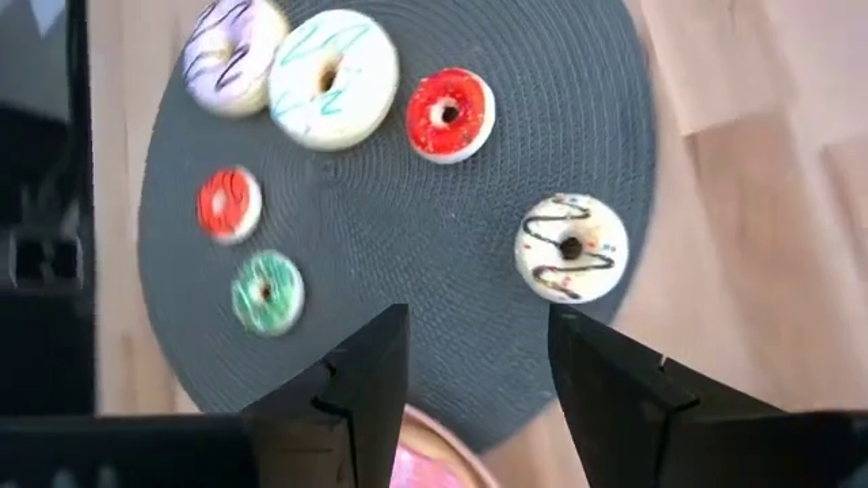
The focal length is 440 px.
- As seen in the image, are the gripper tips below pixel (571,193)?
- yes
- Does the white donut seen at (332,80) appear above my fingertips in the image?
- yes
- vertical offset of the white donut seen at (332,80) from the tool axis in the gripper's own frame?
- up: 5.6 cm
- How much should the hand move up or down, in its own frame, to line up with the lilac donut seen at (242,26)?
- up: 9.0 cm
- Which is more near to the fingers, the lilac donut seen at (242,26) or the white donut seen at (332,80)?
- the white donut
